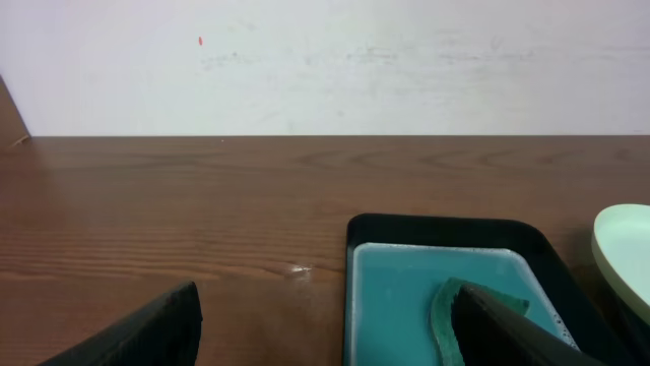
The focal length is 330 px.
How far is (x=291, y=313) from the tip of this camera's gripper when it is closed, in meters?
0.20

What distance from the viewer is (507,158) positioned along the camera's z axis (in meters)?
0.53

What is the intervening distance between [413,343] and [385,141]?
0.39 metres

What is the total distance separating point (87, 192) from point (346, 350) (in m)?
0.41

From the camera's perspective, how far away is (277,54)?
0.53 metres

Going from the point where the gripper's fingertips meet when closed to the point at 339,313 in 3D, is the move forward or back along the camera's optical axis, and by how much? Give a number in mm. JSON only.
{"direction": "forward", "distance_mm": 184}

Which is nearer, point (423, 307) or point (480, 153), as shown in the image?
point (423, 307)

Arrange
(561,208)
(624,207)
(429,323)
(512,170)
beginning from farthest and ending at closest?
(512,170) > (561,208) > (624,207) > (429,323)

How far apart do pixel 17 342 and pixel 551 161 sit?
678 mm

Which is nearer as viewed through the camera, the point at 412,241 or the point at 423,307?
the point at 423,307

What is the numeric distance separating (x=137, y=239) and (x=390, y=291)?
27.5 centimetres

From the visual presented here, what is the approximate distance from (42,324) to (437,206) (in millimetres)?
410

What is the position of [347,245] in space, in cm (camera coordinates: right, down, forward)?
(2.0, 6.1, 32.5)

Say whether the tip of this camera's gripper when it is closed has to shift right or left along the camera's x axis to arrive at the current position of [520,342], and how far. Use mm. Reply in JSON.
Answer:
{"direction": "right", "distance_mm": 39}

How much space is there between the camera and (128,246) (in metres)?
0.35

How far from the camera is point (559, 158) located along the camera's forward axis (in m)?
0.54

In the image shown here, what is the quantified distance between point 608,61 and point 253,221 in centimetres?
63.5

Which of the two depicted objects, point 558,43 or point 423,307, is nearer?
point 423,307

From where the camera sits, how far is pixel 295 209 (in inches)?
16.05

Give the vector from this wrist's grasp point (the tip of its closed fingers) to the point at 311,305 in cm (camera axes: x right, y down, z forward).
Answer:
(-1.3, 7.2, 19.1)

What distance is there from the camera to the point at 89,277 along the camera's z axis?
1.029 ft

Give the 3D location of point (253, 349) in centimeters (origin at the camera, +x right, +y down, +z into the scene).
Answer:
(-5.7, 12.7, 25.1)

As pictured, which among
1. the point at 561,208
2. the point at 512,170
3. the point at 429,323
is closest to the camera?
the point at 429,323

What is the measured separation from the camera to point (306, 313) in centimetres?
27.9

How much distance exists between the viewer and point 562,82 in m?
0.56

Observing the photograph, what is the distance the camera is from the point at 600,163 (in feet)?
1.70

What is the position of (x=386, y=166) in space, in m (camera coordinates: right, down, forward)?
(0.090, -0.027, 0.505)
